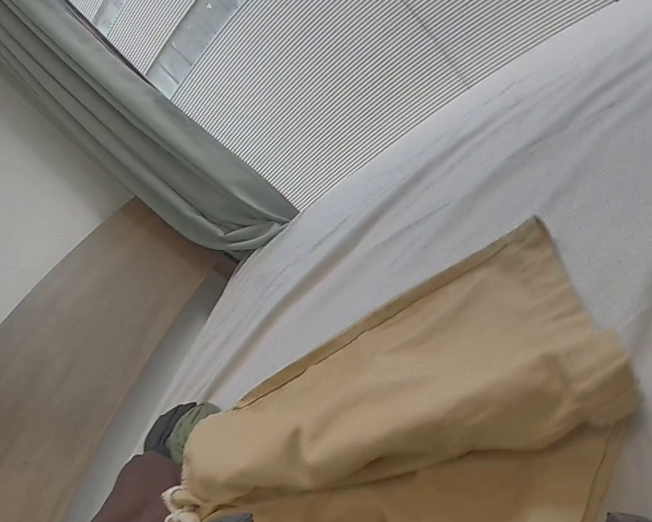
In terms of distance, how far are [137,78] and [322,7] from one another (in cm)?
64.1

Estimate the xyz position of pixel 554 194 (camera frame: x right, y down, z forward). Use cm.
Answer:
(19.9, -6.7, 30.1)

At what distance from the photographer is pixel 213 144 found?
1.32 meters

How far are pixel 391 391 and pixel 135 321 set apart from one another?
1127 millimetres

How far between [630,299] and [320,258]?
0.54 meters

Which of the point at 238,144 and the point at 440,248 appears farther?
the point at 238,144

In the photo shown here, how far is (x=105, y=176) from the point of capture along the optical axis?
1376 millimetres

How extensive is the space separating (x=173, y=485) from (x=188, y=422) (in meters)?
0.10

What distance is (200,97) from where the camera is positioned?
1.32 m

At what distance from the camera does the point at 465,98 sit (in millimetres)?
909

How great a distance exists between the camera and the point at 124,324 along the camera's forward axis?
1116 millimetres

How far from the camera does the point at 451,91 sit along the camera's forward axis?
1.12m

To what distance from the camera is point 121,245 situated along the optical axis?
1256mm

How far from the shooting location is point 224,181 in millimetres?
1326

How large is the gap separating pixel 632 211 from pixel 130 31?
1577 mm

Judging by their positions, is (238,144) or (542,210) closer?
(542,210)

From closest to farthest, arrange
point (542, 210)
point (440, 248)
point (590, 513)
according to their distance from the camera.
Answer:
point (590, 513), point (542, 210), point (440, 248)

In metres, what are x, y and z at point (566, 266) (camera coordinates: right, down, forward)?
(0.164, -0.001, 0.229)

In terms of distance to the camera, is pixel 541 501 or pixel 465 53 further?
pixel 465 53

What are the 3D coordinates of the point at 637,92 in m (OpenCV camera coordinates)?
(0.325, -0.206, 0.318)

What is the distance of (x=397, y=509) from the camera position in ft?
0.63

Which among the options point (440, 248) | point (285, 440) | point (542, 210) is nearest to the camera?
point (285, 440)

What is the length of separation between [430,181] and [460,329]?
1.183ft
